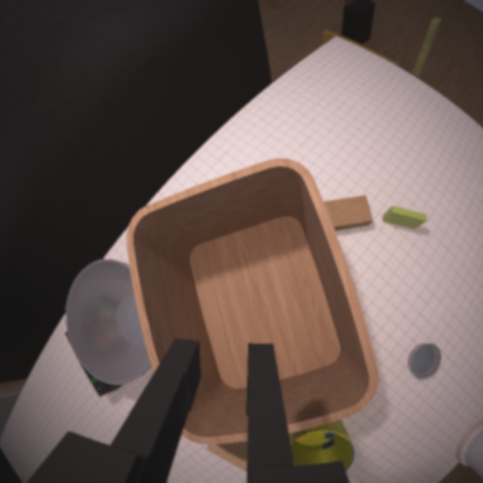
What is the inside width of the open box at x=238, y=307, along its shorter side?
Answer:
170 mm
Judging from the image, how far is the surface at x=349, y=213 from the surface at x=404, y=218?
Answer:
80 mm
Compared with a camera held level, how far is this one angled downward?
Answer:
73 degrees
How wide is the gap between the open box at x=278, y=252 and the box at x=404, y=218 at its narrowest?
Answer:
110 mm
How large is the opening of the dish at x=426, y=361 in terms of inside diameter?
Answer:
47 mm
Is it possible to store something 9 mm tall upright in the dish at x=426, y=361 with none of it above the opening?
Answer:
Yep
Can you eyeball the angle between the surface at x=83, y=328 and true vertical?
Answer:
22 degrees
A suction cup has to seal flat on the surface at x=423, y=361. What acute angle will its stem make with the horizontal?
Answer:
89 degrees
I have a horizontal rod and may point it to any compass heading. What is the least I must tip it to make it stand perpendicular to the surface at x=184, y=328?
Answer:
0 degrees
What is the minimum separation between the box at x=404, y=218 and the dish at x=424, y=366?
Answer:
167 mm
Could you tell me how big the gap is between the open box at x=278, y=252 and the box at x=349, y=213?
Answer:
18 mm
